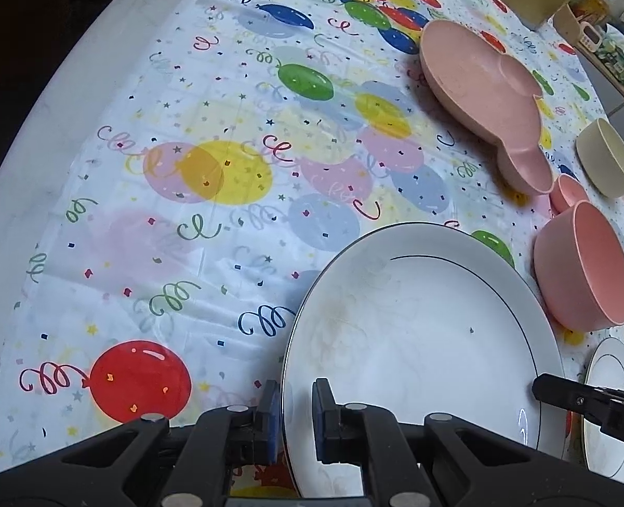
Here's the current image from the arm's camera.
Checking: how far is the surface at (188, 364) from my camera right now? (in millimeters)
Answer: ~176 mm
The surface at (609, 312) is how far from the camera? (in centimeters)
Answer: ~28 cm
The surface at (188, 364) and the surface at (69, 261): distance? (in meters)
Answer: ~0.08 m
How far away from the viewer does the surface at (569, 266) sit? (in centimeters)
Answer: ~25 cm
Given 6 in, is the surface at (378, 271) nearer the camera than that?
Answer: no
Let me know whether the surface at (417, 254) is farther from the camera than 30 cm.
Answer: no
